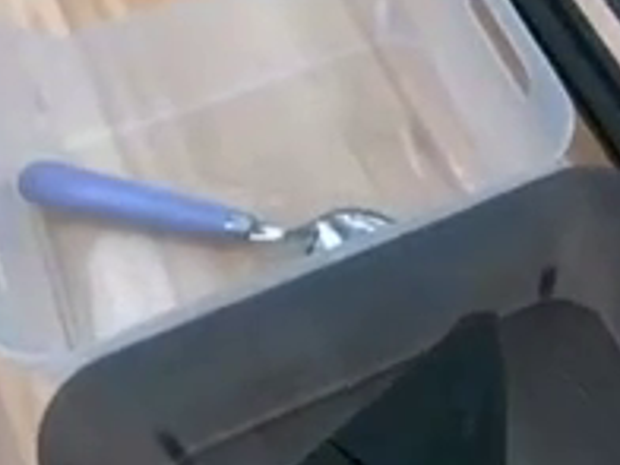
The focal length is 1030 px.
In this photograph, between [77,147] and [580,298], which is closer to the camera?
[580,298]

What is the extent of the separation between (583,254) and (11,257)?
219 mm

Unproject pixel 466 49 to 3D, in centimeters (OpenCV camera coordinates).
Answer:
(6.4, -7.5, 41.6)

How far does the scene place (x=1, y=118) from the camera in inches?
17.97

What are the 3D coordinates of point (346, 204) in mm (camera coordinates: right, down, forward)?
(16, -12, 419)

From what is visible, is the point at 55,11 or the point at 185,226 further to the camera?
the point at 55,11

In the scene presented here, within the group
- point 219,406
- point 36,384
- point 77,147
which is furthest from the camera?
point 77,147

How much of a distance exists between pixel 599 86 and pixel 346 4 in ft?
0.40

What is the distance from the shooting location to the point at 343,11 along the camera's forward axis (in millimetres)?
464

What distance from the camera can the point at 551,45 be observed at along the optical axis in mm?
428

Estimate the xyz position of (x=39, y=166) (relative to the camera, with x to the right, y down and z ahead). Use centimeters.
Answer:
(-10.3, -2.7, 43.0)

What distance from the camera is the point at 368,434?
0.253 ft

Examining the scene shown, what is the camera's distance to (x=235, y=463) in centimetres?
37.4

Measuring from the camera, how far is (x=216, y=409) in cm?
36.5

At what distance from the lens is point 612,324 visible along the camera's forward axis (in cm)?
37.6

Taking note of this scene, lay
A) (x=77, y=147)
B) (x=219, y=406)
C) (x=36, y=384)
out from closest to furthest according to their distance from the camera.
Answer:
(x=219, y=406)
(x=36, y=384)
(x=77, y=147)

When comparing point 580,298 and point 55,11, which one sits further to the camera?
point 55,11

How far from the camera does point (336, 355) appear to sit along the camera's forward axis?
0.37 meters

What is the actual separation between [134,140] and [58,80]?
0.05m

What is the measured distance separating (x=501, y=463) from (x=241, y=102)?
0.37 metres

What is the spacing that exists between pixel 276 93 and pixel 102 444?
0.17 m

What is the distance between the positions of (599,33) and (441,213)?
0.16 metres

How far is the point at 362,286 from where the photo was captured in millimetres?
335
